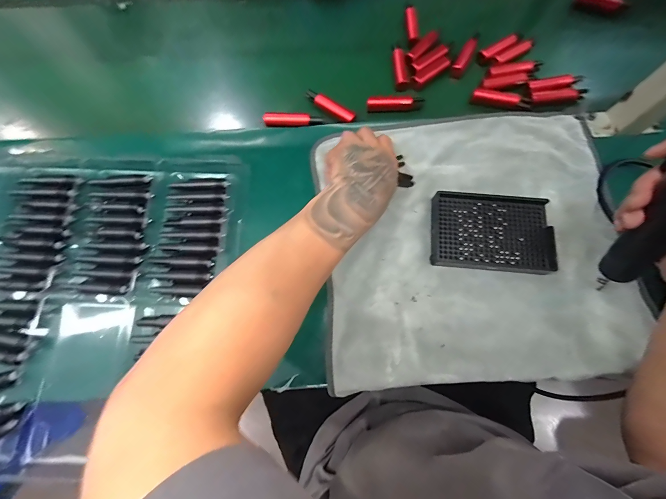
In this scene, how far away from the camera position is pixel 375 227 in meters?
0.368

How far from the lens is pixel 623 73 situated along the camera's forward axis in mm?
620

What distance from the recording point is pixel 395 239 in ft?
1.200

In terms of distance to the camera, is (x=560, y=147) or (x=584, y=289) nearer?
(x=584, y=289)

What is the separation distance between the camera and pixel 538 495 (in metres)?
0.174

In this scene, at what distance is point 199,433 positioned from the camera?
0.458 ft

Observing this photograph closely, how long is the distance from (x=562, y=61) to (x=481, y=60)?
319mm

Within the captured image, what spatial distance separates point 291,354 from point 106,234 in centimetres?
27.1

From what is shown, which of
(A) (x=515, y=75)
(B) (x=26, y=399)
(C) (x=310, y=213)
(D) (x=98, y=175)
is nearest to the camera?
(C) (x=310, y=213)

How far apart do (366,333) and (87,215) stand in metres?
0.379

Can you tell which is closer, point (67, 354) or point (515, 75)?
point (67, 354)

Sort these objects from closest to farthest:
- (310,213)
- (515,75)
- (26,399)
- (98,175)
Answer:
1. (310,213)
2. (26,399)
3. (98,175)
4. (515,75)

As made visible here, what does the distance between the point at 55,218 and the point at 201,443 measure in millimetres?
389

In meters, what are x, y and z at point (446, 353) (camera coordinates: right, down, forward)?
(0.128, 0.118, 0.333)

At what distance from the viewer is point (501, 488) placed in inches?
7.43

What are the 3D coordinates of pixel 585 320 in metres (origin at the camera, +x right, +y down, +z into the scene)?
(0.287, 0.081, 0.335)

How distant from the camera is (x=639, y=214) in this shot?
0.253 m

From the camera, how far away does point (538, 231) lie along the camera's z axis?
360 millimetres

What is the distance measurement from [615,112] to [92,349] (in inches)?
29.99

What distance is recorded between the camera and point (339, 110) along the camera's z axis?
0.423 metres

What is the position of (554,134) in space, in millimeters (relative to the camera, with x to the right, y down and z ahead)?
(305, -159, 405)

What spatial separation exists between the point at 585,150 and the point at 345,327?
1.296 ft
